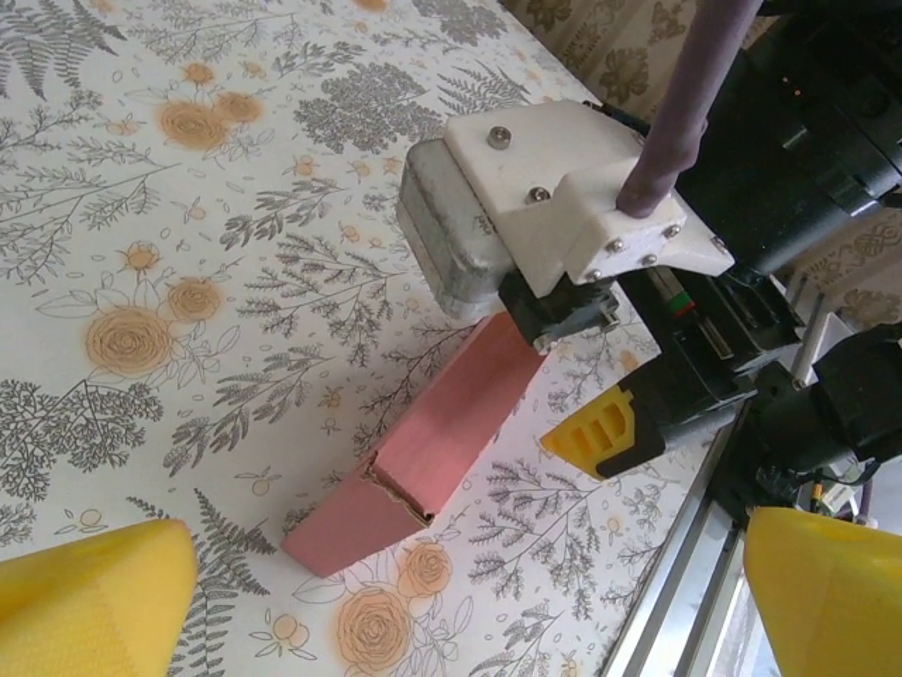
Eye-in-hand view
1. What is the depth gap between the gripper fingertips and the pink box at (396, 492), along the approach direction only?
around 6.7 cm
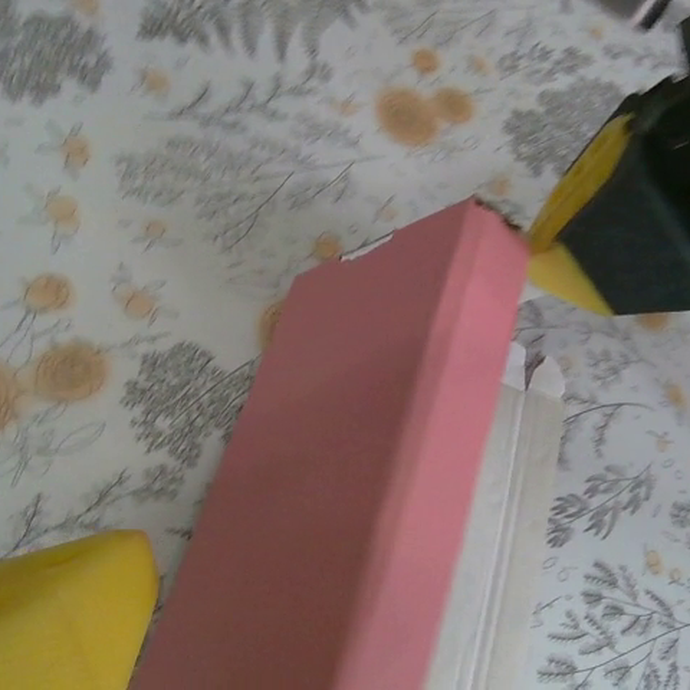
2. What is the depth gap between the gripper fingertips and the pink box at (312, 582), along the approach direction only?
around 4.5 cm
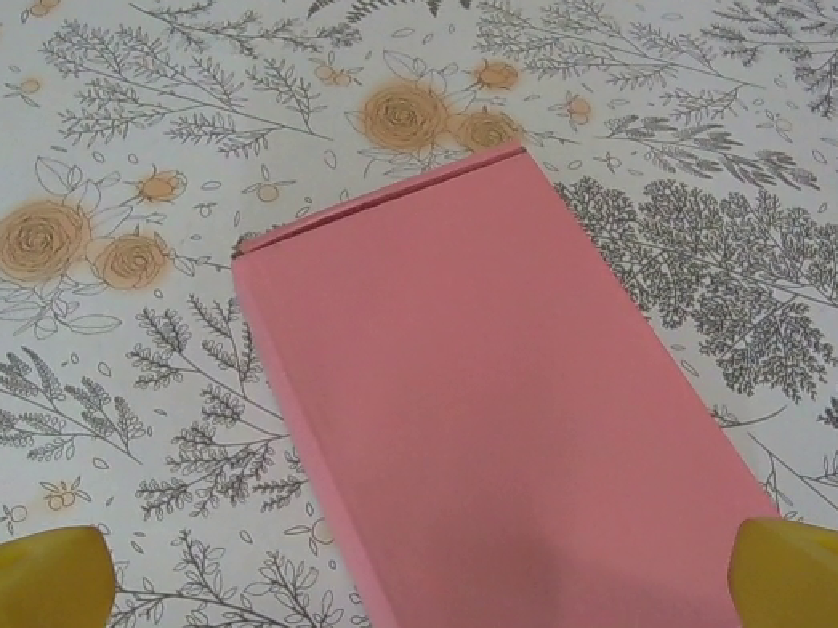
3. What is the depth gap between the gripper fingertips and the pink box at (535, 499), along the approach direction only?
around 9.5 cm
